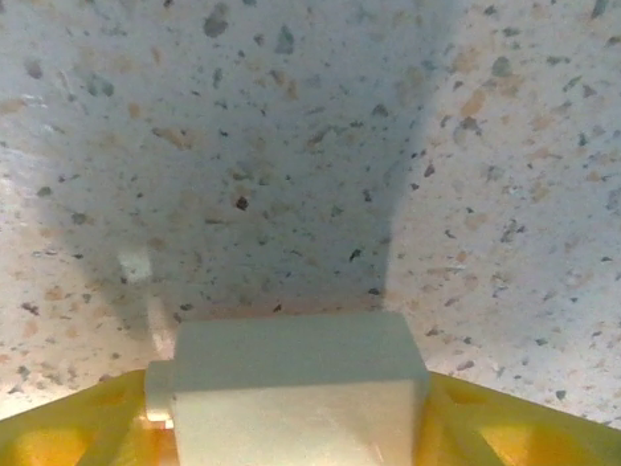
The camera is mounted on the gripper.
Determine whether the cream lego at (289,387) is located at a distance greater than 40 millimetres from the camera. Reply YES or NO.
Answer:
YES
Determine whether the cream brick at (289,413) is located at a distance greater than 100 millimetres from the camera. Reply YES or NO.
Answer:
NO
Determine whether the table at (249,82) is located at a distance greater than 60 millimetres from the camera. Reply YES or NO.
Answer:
YES
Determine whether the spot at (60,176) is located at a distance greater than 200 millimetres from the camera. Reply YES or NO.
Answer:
NO
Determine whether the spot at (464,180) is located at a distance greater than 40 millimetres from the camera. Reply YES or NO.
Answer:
YES
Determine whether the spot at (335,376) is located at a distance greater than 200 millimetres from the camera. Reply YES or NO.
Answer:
NO
